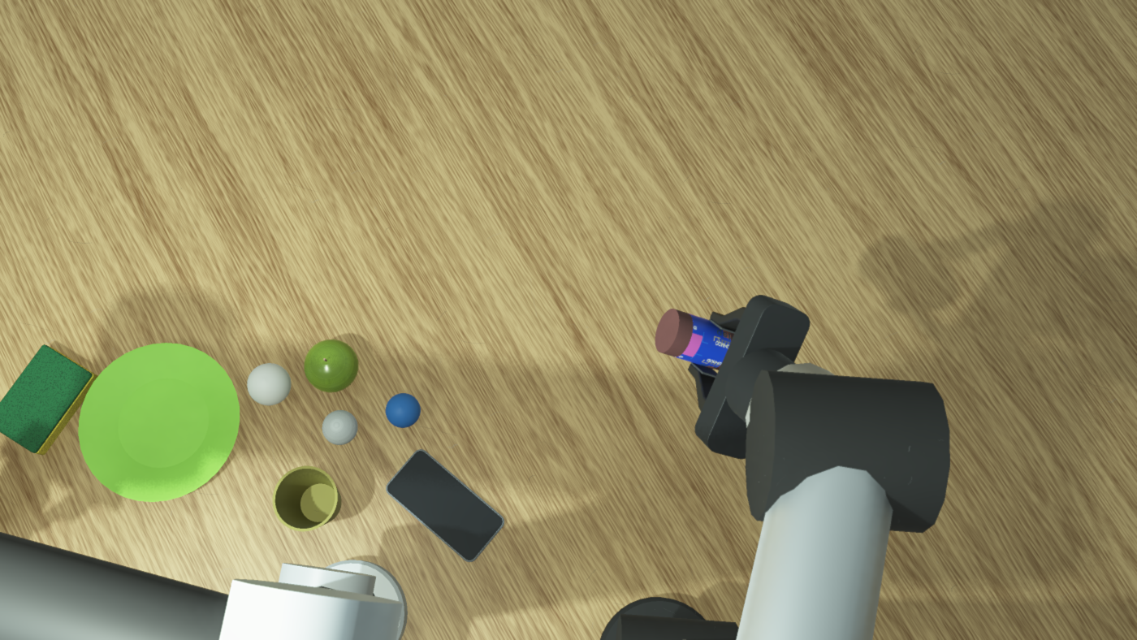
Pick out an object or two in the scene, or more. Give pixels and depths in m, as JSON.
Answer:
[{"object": "sponge", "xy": [44, 400], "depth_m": 1.248}, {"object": "bottle", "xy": [692, 339], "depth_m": 0.925}]

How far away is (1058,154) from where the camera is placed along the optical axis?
4.516 ft

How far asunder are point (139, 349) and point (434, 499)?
41.6 cm

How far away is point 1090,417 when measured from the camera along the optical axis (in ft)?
4.234

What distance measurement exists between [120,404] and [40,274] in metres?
0.208

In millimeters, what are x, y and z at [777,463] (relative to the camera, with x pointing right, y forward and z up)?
(141, 689, -97)

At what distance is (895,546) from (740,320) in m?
0.531

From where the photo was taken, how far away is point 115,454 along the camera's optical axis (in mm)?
1252

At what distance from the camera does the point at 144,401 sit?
127.3cm

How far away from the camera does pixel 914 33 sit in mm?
1417

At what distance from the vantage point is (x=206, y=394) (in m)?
1.273

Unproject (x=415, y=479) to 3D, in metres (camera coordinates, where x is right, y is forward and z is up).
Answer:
(-0.188, 1.250, -0.195)

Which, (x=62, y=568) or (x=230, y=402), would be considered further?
(x=230, y=402)

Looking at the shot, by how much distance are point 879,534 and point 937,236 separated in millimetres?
769

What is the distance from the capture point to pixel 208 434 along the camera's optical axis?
126.2 centimetres

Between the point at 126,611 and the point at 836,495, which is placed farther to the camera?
the point at 836,495

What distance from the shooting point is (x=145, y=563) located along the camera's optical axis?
1.230 m

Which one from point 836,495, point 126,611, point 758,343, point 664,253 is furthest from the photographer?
point 664,253
